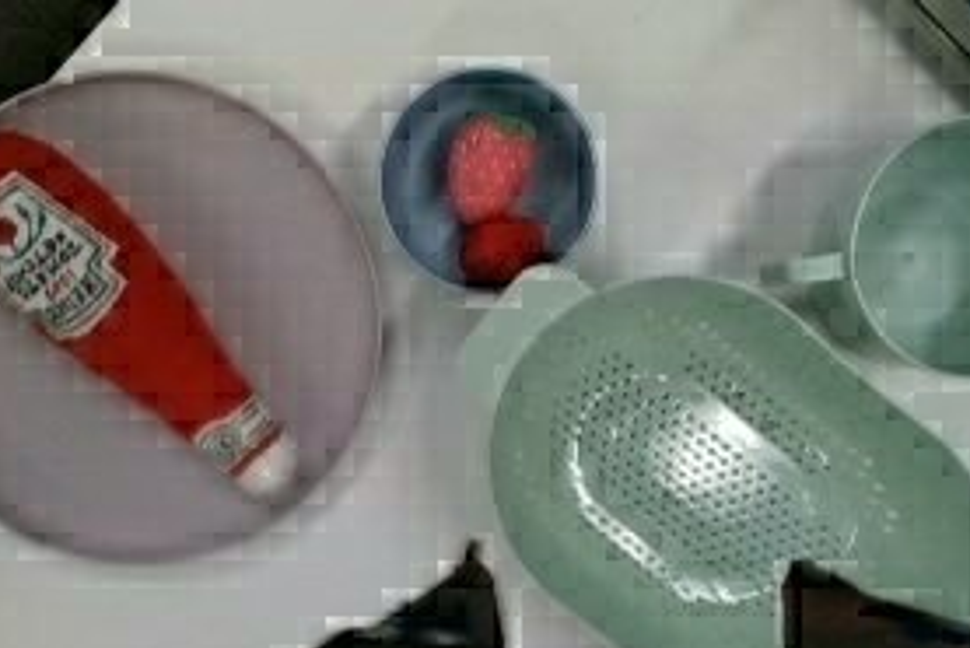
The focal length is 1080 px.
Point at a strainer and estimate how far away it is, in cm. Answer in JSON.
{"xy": [733, 474], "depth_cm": 52.9}
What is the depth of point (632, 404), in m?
0.527
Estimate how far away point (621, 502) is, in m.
0.531
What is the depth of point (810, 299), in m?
0.561
